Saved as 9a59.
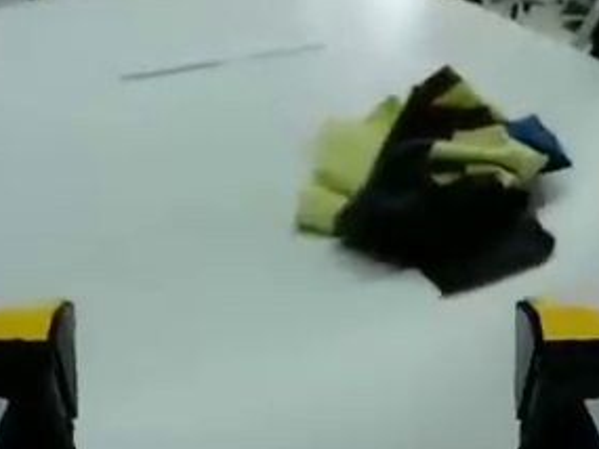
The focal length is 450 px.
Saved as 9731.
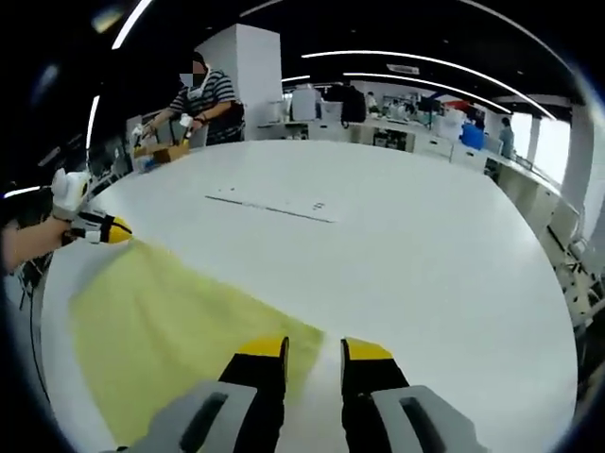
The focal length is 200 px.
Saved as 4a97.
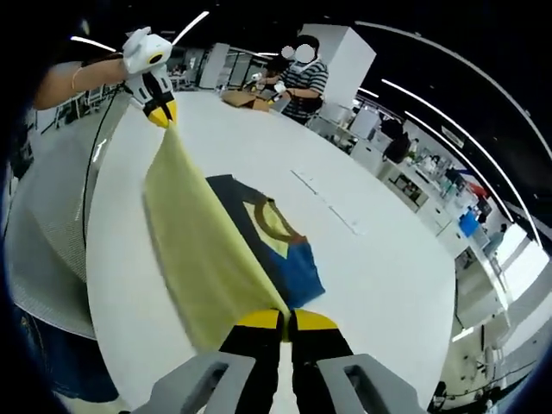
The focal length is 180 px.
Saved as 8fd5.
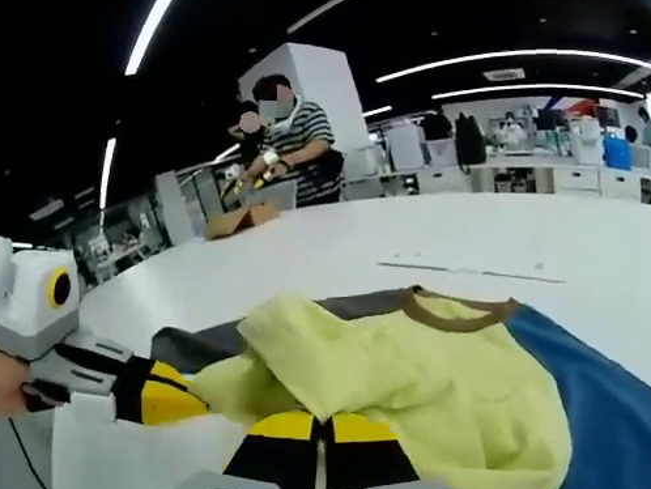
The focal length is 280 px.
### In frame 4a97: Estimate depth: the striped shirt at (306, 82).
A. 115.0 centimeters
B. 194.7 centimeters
A

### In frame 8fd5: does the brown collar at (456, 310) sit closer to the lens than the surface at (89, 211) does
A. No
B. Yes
B

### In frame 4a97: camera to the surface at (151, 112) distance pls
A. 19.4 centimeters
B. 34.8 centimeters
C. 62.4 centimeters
A

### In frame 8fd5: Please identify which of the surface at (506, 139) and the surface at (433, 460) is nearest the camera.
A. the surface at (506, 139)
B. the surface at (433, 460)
B

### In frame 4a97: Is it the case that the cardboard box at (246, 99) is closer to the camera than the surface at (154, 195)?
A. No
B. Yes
A

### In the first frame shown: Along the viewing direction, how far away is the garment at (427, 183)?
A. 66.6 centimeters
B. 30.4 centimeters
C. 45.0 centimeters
B

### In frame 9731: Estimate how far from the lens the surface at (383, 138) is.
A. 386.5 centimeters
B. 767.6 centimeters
A

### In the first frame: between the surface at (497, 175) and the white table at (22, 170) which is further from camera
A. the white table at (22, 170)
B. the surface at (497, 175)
A

